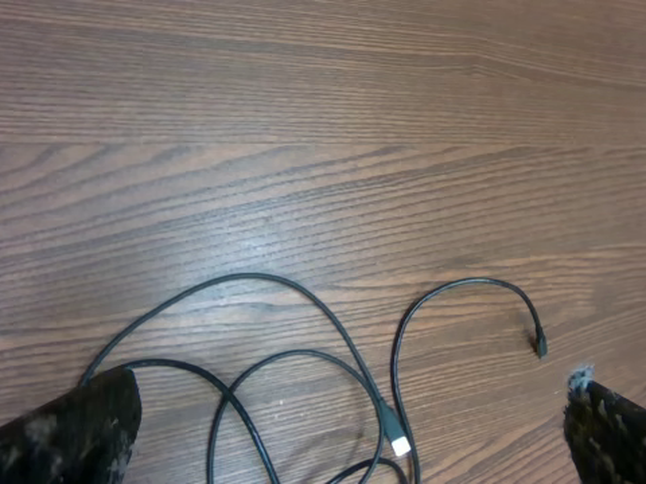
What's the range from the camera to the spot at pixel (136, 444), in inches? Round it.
12 inches, roughly.

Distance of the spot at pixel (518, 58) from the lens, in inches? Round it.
About 19 inches from the camera.

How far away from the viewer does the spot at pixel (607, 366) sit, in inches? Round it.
I'd estimate 18 inches.

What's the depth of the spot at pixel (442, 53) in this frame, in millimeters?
Roughly 442 millimeters.

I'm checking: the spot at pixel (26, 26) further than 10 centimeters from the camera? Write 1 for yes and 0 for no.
1

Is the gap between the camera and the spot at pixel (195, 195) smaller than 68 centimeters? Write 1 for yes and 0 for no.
1

